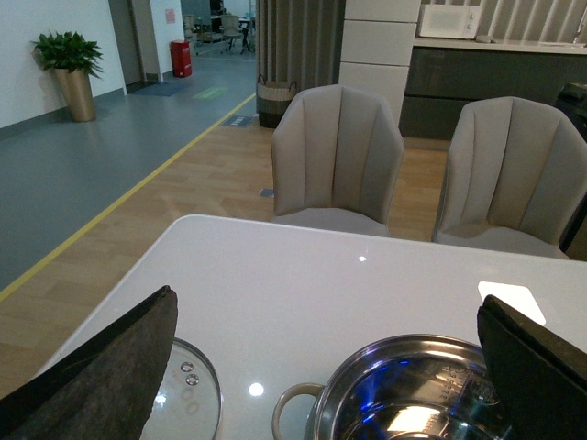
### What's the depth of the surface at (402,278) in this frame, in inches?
The distance between the lens and the surface at (402,278) is 27.1 in.

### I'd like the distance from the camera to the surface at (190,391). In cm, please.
Looking through the camera, the surface at (190,391) is about 47.7 cm away.

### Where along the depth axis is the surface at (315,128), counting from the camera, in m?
The camera is separated from the surface at (315,128) by 1.388 m.

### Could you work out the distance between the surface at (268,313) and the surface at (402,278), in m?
Straight-line distance, the surface at (268,313) to the surface at (402,278): 0.264 m.

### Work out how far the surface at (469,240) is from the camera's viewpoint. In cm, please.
The z-distance from the camera to the surface at (469,240) is 132.2 cm.

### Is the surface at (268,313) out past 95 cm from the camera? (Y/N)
N

